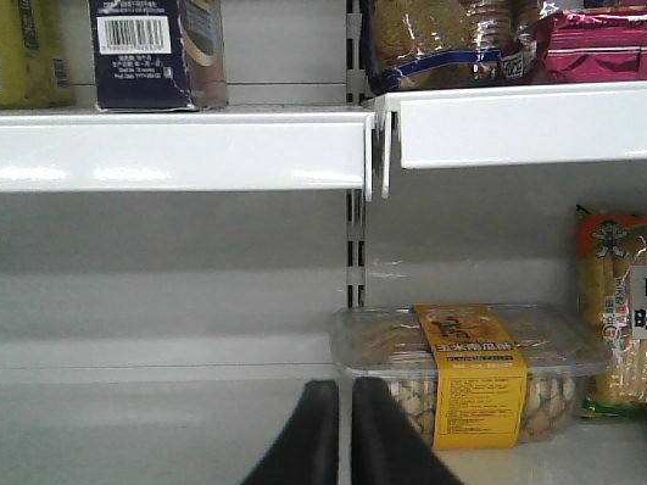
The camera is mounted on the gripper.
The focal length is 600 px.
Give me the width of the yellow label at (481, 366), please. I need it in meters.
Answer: About 0.072 meters.
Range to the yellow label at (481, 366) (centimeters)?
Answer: Roughly 49.5 centimeters from the viewpoint.
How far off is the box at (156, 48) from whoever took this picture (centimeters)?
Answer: Its depth is about 27.3 centimeters.
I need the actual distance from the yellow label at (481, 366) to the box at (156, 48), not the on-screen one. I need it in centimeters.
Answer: That's roughly 34.6 centimeters.
